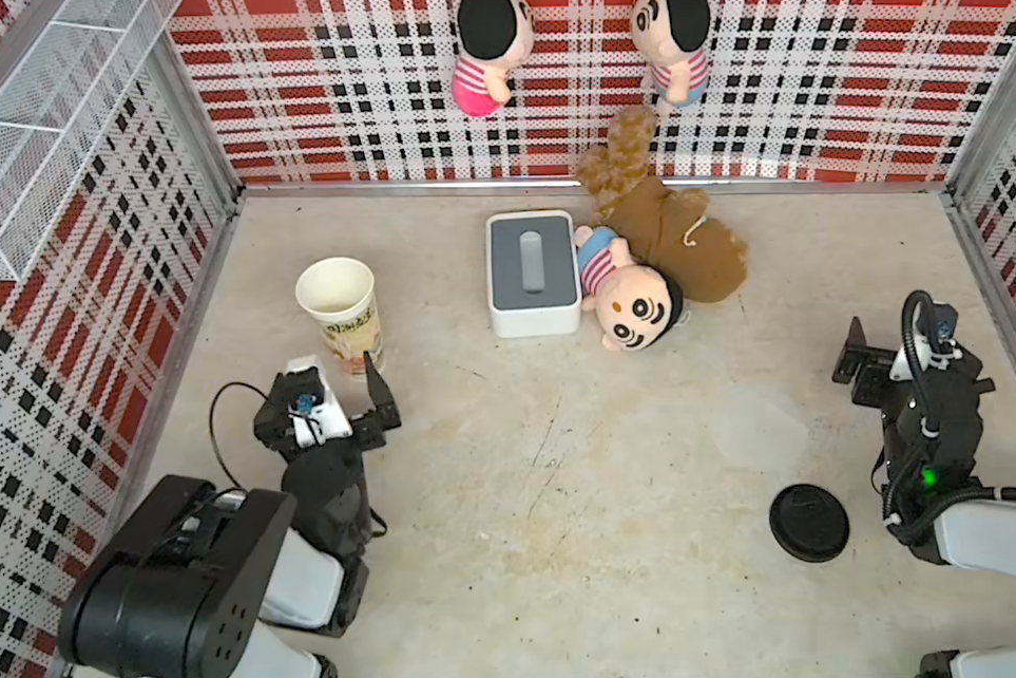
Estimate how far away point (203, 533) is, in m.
0.535
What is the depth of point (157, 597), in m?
0.454
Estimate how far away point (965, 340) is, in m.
1.056
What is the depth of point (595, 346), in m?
1.037
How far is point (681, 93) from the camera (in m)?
0.993
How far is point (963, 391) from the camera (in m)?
0.699
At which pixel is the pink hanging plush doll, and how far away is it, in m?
(493, 26), 0.959 m
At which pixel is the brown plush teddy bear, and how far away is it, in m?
(663, 224), 1.035 m
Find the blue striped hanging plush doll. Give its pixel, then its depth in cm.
(670, 16), 93.5 cm
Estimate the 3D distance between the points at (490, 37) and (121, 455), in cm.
71.3
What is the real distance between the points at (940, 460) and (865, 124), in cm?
65.7
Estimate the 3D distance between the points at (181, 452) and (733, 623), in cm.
68.5
